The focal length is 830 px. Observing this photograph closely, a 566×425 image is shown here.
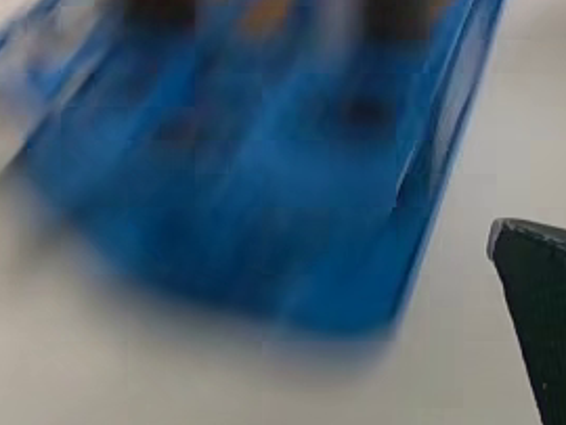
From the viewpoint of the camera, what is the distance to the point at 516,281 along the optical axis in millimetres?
105

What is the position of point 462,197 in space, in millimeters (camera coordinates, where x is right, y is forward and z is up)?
(48, 238, 4)

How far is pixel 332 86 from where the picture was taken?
0.210m

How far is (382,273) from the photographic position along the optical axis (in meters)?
0.210

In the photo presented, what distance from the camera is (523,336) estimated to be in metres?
0.104

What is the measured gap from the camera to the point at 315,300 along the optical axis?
0.202 metres

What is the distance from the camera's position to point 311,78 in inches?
8.31

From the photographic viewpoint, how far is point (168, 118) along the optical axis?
0.204 meters

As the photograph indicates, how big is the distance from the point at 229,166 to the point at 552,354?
3.87 inches

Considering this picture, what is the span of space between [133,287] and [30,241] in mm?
41

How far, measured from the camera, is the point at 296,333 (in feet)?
0.652

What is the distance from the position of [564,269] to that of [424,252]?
0.127 meters

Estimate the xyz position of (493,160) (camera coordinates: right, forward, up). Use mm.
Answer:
(59, 250, 15)

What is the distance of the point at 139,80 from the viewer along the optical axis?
0.727ft

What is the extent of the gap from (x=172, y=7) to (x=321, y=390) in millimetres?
109

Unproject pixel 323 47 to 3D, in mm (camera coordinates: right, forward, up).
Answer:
(11, 237, 47)

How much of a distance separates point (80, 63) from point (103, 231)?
0.171 ft

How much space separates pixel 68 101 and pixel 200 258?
0.056 metres
